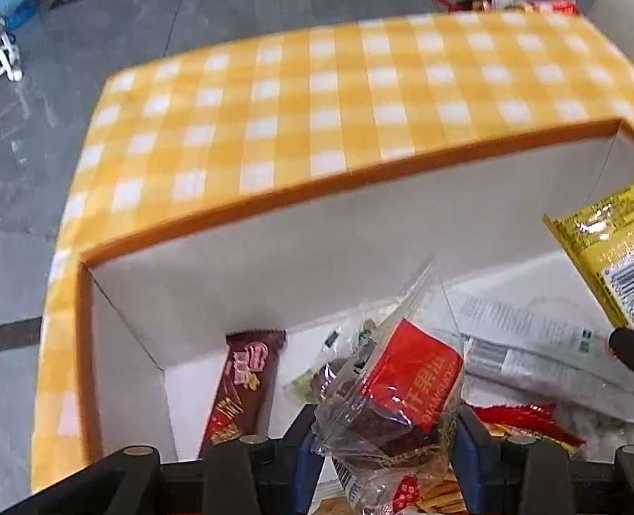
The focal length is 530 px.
**I need to know which is nearer the camera, the red label at (x=391, y=387) or the brown bar at (x=246, y=380).**
the red label

**Along the viewing direction, how far away is the yellow checked cloth at (x=363, y=90) (cm)?**
about 46.9cm

**Estimate the camera's range to the open orange-rimmed box at (x=334, y=189). (Unit: cm)**
about 24.1cm

